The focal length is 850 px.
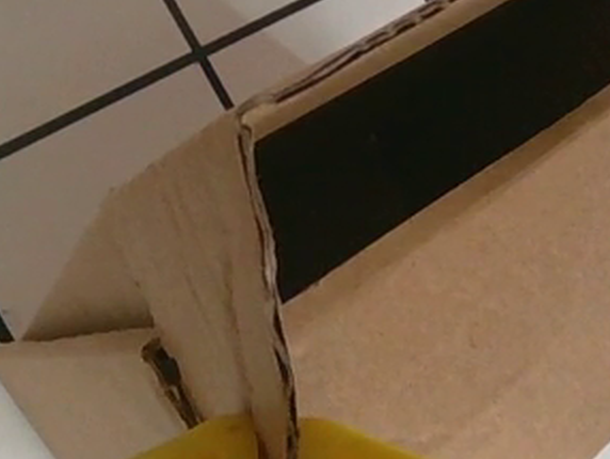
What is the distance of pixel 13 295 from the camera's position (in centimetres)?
24.5

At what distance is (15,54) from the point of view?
0.253 meters

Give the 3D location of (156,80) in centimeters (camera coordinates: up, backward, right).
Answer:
(4.9, -27.3, -4.9)

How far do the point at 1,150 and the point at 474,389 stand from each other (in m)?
0.176

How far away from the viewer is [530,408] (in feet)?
0.418

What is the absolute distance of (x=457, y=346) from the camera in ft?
0.399

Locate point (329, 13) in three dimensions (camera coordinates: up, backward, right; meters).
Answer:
(0.080, -0.307, 0.009)

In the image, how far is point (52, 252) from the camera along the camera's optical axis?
251 millimetres

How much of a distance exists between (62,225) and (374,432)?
164mm

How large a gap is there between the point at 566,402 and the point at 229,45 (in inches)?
7.52

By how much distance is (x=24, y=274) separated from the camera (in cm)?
24.7

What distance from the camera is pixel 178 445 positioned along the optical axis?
84mm

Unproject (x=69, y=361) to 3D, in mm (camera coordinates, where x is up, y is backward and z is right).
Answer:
(-25, -159, -44)

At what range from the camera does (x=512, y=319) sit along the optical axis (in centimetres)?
12.7

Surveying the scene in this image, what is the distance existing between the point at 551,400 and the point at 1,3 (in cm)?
20.3

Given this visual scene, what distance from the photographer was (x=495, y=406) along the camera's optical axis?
12.4 centimetres

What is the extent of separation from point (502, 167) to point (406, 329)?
1.23 inches

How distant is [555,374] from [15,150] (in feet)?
0.585
